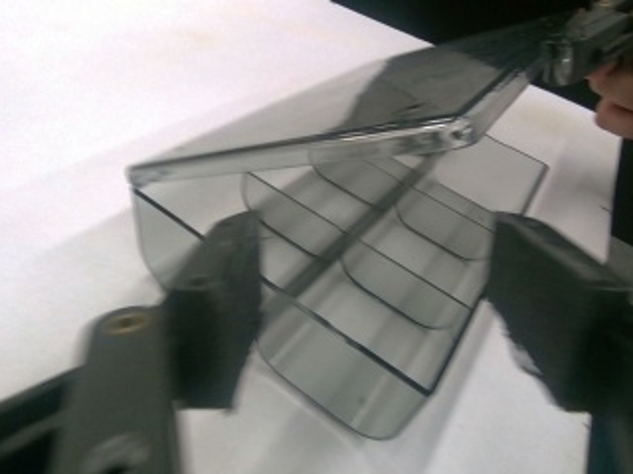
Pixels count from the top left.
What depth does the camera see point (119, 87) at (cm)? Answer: 29.1
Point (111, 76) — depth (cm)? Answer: 30.0
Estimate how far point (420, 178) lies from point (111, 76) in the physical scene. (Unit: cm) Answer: 22.3
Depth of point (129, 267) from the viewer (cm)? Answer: 18.5
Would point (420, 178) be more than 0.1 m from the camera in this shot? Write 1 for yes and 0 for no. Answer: 1
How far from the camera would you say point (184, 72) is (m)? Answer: 0.327
